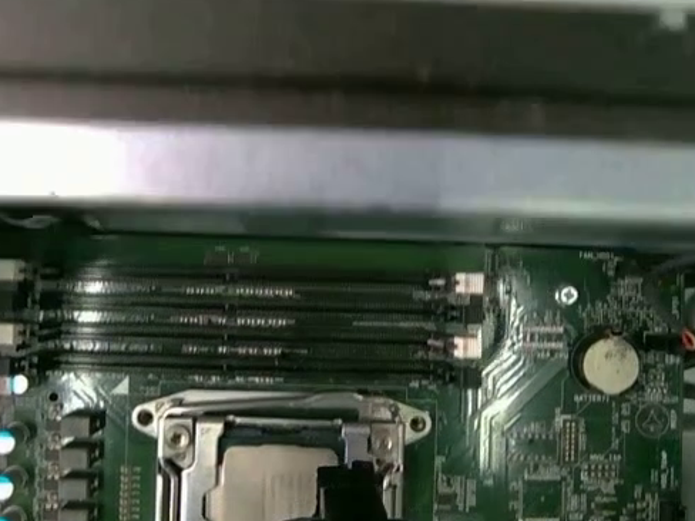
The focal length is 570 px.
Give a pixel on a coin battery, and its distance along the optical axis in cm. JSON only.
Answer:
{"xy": [610, 365], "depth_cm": 19.9}

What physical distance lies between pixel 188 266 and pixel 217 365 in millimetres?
35

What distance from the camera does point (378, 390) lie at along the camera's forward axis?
0.196 metres

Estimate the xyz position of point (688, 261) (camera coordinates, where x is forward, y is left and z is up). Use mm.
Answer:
(204, -119, 0)

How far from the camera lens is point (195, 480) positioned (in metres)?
0.184

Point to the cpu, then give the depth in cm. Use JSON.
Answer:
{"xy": [262, 493], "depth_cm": 18.4}

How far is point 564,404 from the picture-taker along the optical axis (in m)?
0.203

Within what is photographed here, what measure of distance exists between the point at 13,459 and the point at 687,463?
0.247 metres

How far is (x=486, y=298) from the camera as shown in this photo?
0.202 m

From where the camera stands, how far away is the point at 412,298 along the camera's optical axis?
19.6 centimetres

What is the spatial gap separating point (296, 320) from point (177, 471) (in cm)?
6.5

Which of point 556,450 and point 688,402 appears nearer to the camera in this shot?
point 556,450

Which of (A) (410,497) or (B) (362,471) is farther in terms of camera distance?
(A) (410,497)

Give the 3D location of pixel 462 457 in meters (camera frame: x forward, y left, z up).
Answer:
(0.199, -0.040, -0.069)

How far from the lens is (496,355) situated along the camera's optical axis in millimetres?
201

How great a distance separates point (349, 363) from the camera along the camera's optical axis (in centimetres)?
19.5

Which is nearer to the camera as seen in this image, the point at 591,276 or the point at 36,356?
the point at 36,356

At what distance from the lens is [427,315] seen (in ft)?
0.643

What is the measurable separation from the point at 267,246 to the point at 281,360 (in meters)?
0.039
